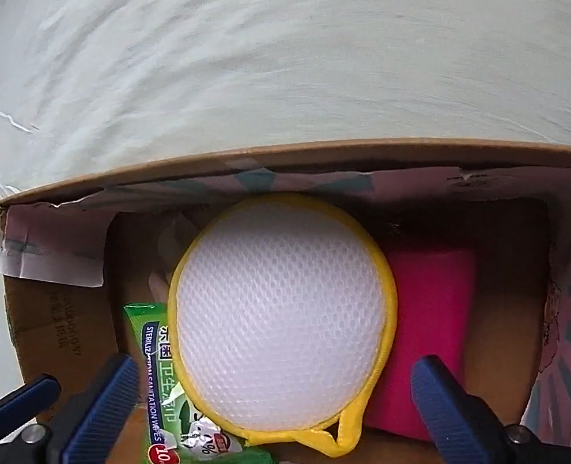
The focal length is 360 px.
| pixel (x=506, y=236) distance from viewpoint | 6.2 inches |
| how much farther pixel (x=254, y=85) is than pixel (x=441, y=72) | 1.6 inches |
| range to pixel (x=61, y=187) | 5.6 inches |
